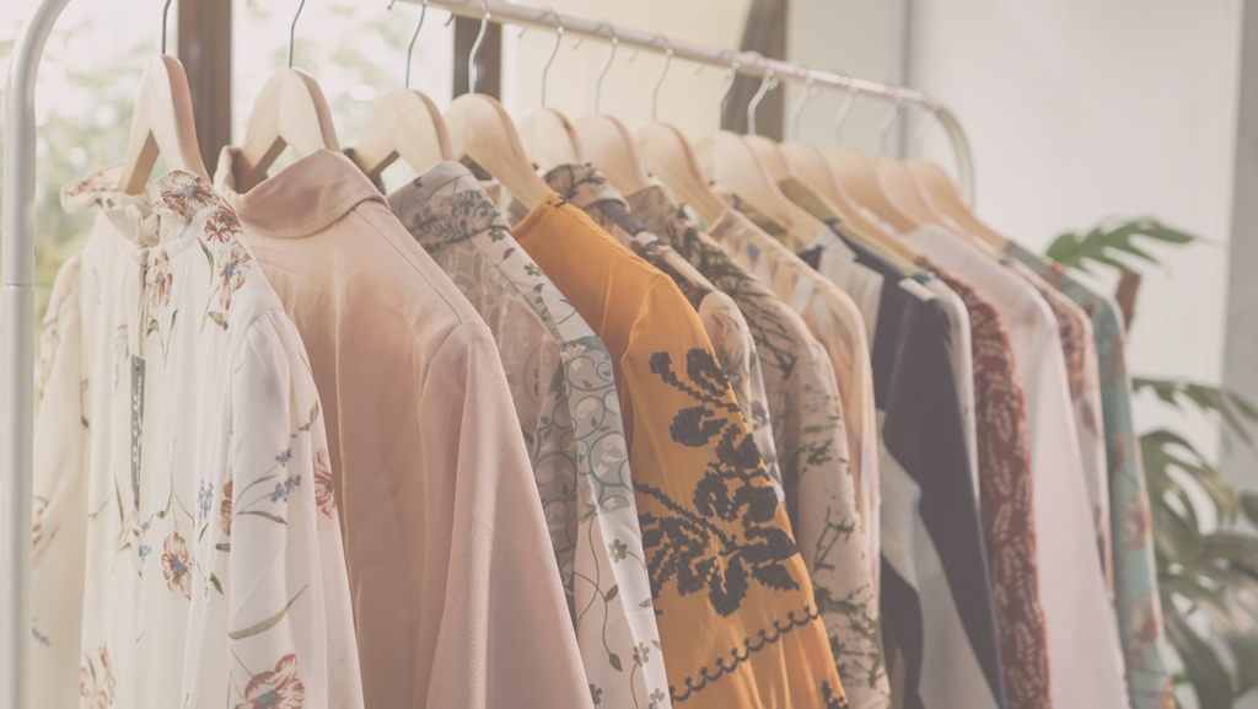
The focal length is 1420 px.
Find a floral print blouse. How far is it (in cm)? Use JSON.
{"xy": [836, 342], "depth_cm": 137.1}
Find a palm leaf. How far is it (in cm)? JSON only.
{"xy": [1113, 243], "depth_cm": 211.6}
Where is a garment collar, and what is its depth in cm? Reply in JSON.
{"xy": [297, 194], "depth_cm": 118.3}
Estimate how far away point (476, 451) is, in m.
1.064
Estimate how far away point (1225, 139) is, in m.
2.535
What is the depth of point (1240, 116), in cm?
251.5
